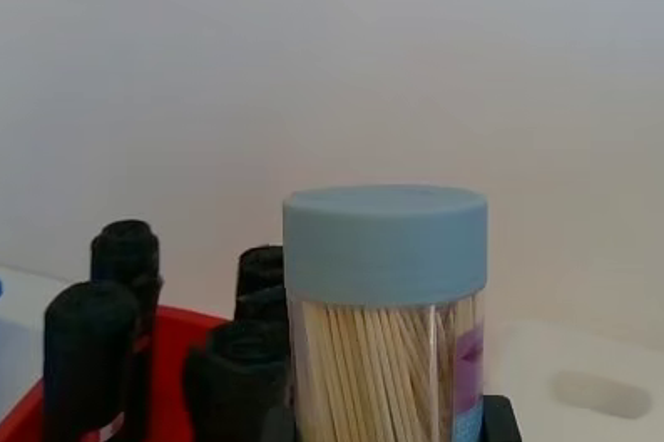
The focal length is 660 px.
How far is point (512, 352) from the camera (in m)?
0.472
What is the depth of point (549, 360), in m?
0.474
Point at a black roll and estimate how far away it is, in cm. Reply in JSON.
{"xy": [92, 322], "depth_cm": 30.3}
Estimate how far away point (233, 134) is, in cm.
52.0
